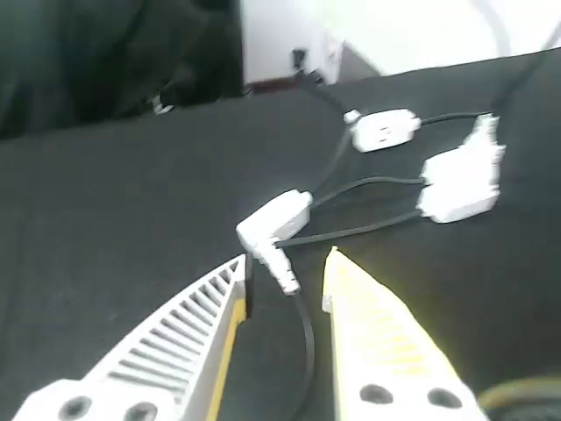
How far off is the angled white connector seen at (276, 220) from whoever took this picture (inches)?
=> Approx. 11.3 in.
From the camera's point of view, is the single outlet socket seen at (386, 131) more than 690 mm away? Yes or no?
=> No.
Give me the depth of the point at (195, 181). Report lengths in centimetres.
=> Approx. 36.8 cm.
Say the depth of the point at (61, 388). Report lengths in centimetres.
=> Approx. 7.3 cm.
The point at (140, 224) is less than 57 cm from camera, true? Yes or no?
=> Yes.
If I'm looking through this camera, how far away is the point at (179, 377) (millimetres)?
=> Approx. 81 mm.
